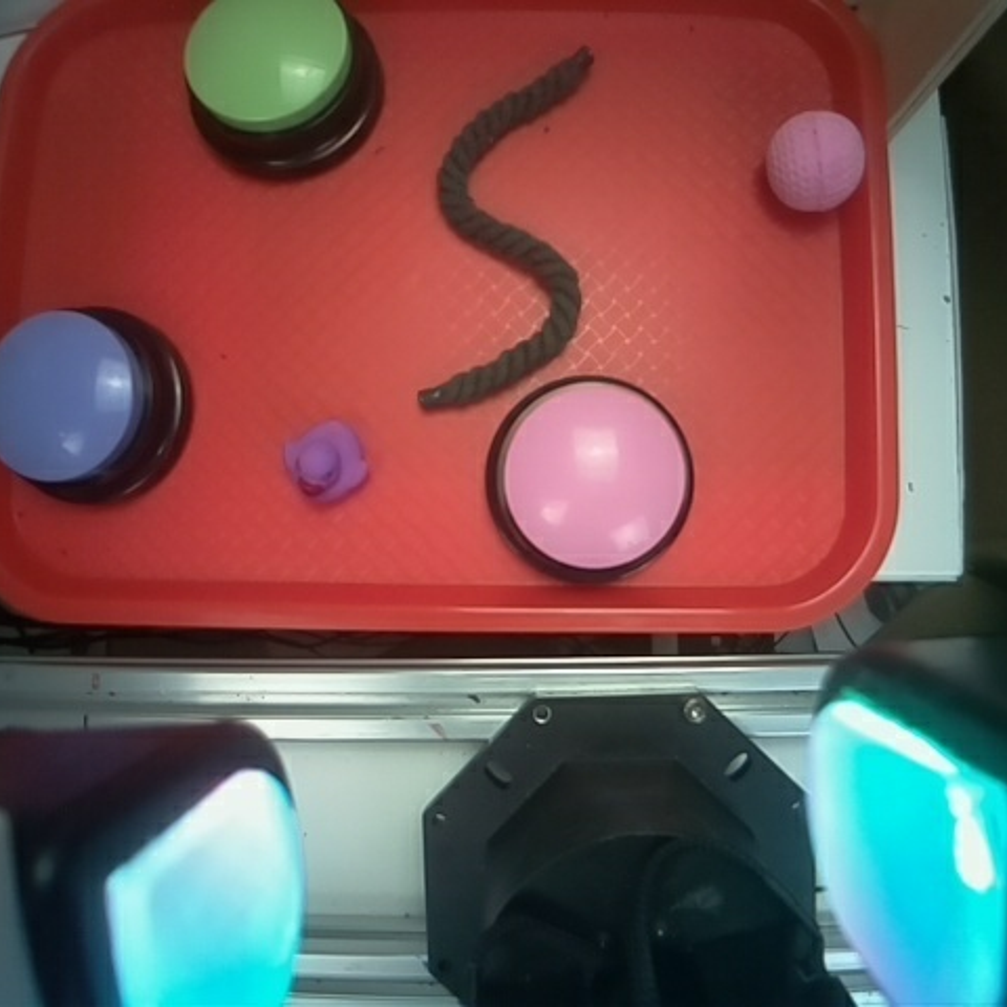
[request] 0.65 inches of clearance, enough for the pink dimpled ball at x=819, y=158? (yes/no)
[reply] No
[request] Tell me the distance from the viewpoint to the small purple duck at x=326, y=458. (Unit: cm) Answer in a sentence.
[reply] The camera is separated from the small purple duck at x=326, y=458 by 27.9 centimetres.
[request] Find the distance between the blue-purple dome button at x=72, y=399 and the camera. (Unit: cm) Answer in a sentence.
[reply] Relative to the camera, the blue-purple dome button at x=72, y=399 sits at a depth of 26.6 centimetres.
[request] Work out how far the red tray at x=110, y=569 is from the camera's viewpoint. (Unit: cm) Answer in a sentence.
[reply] In camera coordinates, the red tray at x=110, y=569 has a depth of 29.1 centimetres.
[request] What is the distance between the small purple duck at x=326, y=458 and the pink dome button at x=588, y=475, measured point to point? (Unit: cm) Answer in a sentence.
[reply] The pink dome button at x=588, y=475 lies at a distance from the small purple duck at x=326, y=458 of about 10.7 centimetres.
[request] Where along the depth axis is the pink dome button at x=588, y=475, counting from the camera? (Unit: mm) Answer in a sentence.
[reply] The distance from the camera to the pink dome button at x=588, y=475 is 264 millimetres.
